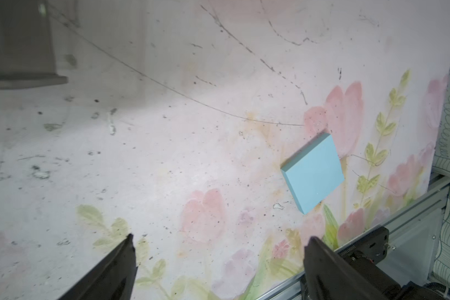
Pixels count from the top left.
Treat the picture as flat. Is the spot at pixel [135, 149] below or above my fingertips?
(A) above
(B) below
A

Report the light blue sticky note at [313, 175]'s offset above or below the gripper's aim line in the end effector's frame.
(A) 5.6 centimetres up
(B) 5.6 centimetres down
B

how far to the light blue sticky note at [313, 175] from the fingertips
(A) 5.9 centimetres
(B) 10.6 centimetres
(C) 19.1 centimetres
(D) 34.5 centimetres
C

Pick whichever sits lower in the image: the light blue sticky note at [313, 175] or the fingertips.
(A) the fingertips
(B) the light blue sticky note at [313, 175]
A

